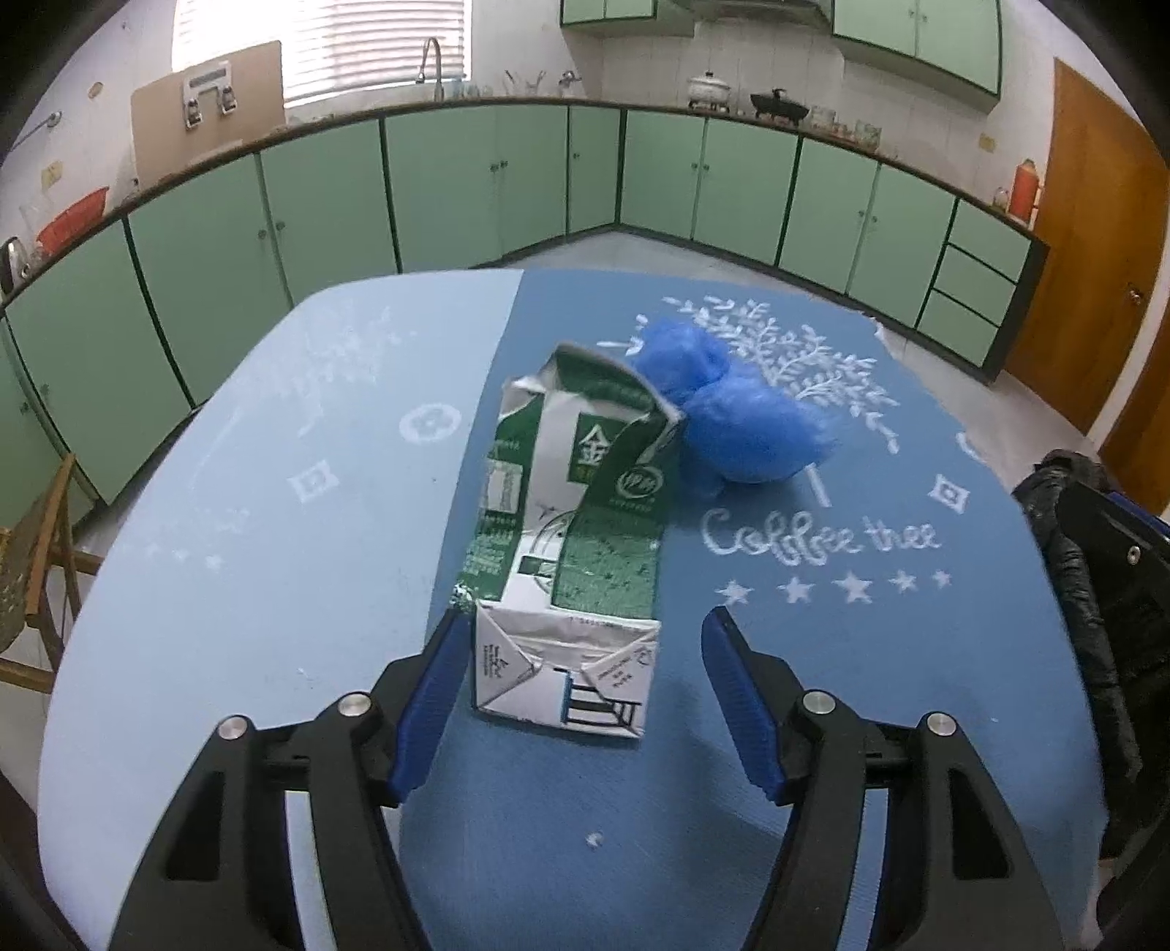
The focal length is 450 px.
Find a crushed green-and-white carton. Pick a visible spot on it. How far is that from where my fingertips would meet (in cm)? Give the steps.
Where the fingertips would meet: at (584, 614), depth ≈ 13.1 cm
Crushed green-and-white carton: at (558, 579), depth ≈ 15.3 cm
Forward = object depth - fingertip depth = 15.3 - 13.1 = 2.2 cm
Right of the fingertips ≈ -0.9 cm
Down from the fingertips ≈ -0.6 cm
Total distance = sqrt(forward^2 + right^2 + down^2) = sqrt(2.2^2 + (-0.9)^2 + (-0.6)^2) = 2.5 cm
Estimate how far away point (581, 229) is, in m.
1.964
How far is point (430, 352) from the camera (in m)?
0.266
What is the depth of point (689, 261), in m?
1.857
